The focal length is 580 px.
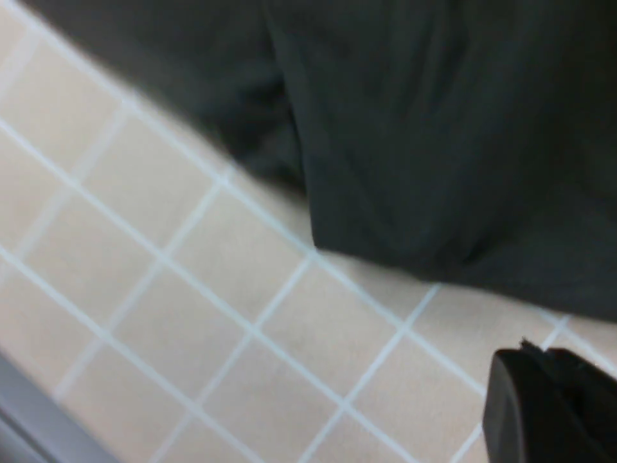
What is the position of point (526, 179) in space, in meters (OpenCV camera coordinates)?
(0.086, -0.021, 0.231)

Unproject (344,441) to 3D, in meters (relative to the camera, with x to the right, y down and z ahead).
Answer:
(0.015, 0.086, 0.238)

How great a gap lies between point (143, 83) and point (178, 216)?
0.184 feet

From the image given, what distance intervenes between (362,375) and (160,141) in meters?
0.13

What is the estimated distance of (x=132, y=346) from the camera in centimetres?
24.5

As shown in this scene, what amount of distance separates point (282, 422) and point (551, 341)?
4.49 inches

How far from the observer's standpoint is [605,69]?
0.23m

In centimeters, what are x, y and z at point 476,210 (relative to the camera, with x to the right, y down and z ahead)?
(6.6, -0.8, 22.9)

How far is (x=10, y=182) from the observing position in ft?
0.81

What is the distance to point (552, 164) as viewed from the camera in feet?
0.76

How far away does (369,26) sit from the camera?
0.23 meters

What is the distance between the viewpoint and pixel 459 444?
0.771ft

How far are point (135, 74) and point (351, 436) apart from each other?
0.565 ft

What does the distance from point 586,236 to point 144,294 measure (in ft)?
0.59

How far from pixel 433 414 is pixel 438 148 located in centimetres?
10.8

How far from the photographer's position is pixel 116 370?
0.803 feet

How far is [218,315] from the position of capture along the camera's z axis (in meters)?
0.24

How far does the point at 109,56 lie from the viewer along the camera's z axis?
24.1 centimetres
